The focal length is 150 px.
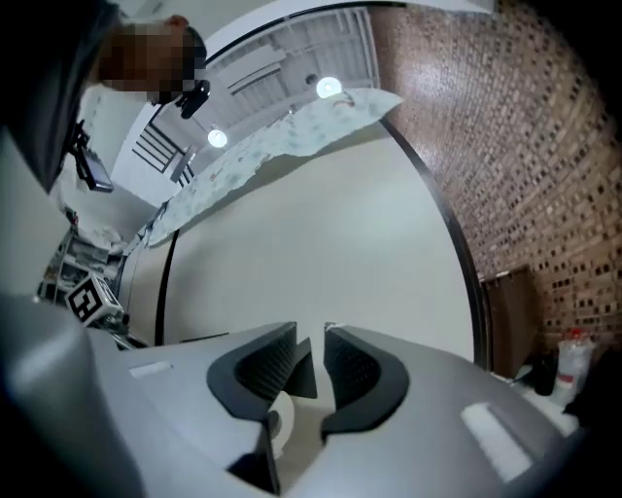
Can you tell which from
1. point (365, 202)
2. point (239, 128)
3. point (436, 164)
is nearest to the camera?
point (365, 202)

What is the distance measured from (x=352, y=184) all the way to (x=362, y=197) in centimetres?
3.8

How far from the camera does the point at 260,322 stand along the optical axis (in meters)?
0.226

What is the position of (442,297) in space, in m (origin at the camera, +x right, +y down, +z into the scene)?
(0.161, 0.060, 0.141)

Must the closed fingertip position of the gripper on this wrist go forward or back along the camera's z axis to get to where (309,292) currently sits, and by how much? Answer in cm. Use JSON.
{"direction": "forward", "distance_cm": 10.6}

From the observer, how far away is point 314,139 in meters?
0.333

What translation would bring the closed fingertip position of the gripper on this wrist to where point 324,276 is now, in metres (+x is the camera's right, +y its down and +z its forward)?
(0.025, -0.012, 0.106)

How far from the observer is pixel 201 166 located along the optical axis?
2855 mm

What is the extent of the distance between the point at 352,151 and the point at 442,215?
22.2 cm

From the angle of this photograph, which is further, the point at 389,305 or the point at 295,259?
the point at 295,259

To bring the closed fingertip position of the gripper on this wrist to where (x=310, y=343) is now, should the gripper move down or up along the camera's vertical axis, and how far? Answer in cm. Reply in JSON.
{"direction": "down", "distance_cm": 8.1}

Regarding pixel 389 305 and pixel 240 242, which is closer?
pixel 389 305

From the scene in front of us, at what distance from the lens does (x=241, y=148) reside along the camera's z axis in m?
0.529

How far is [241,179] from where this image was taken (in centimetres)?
38.4

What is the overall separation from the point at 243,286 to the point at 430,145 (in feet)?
10.307

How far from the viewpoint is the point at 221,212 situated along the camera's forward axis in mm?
406

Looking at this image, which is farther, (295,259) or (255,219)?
(255,219)

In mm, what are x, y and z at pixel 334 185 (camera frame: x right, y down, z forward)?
(43, -121, 264)

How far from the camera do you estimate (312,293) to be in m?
0.211

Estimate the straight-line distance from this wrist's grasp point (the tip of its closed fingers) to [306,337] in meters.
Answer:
0.112

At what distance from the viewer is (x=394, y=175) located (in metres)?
0.221

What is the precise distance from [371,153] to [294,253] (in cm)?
25.3

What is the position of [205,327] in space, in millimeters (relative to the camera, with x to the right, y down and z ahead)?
(-249, 184, 276)

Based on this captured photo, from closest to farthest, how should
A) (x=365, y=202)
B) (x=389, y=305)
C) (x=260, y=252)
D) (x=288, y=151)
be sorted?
(x=389, y=305) < (x=365, y=202) < (x=260, y=252) < (x=288, y=151)

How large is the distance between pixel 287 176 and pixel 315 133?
15.9 centimetres

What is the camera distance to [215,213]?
423mm

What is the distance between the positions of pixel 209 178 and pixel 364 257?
723 mm
